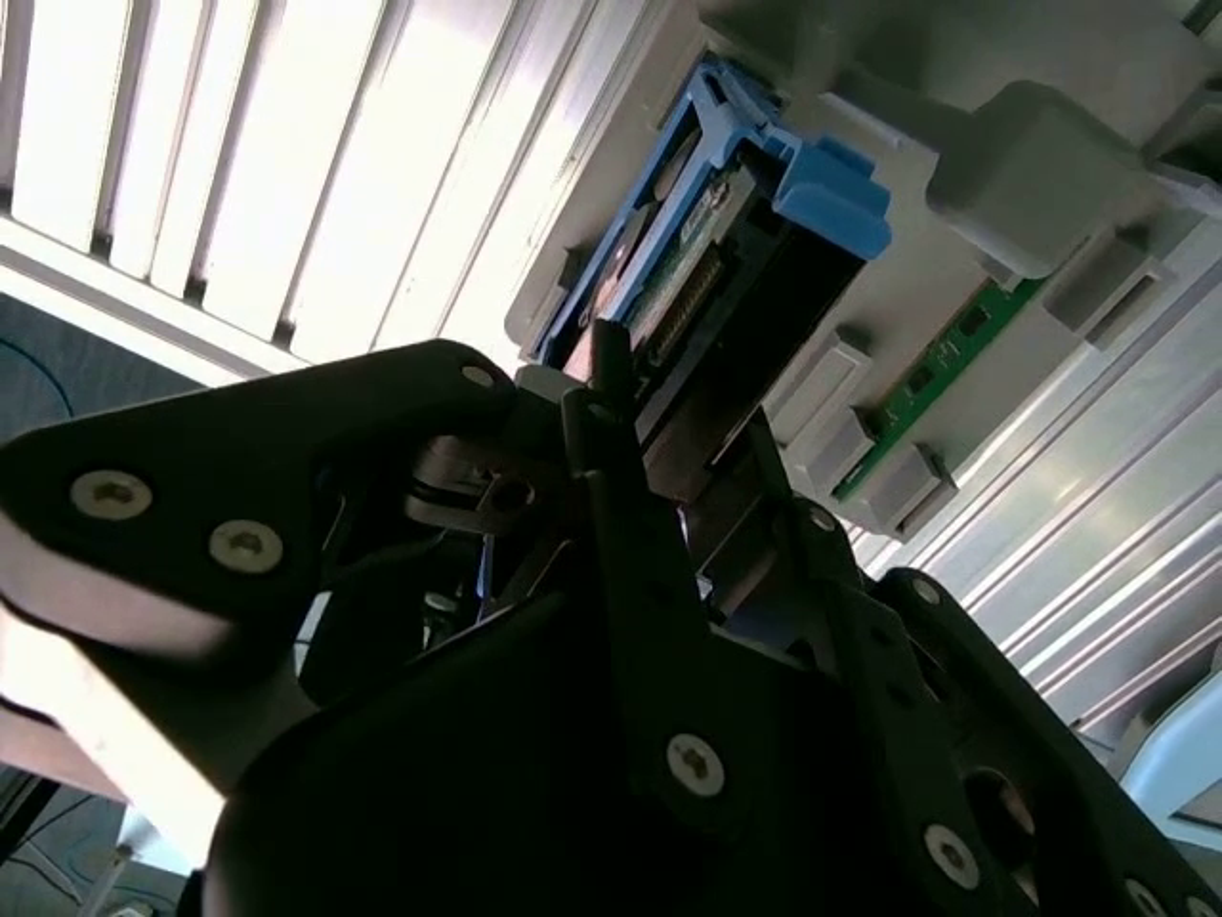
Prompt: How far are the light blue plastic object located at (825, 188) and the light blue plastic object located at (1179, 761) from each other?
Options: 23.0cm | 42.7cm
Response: 42.7cm

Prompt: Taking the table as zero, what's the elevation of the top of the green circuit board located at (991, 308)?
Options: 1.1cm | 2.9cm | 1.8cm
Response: 2.9cm

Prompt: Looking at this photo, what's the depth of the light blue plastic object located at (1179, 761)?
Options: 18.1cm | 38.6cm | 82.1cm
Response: 38.6cm

